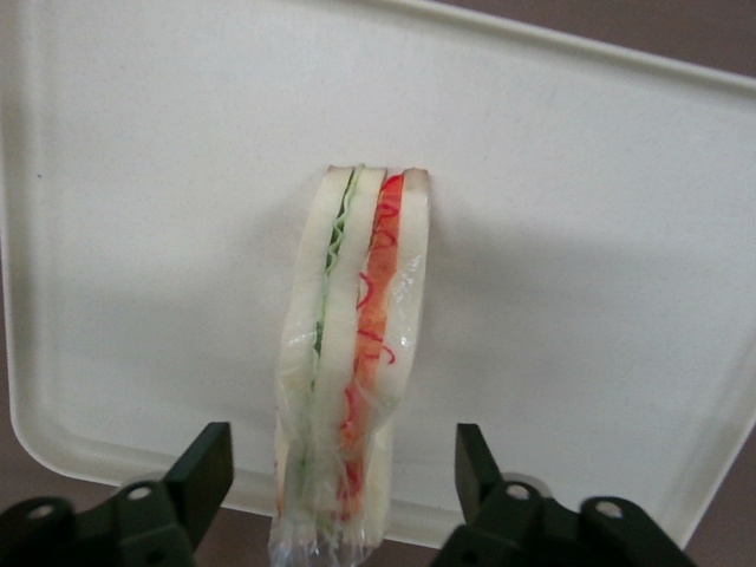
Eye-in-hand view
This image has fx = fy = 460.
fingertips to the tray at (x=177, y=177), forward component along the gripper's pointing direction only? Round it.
Looks like 0.07 m.

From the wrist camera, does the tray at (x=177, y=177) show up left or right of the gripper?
I'd say left.

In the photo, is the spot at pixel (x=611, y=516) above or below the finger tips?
The spot at pixel (x=611, y=516) appears below the finger tips in the photo.

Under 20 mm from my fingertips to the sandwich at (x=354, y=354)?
no

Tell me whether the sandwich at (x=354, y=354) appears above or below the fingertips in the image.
The sandwich at (x=354, y=354) appears above the fingertips in the image.

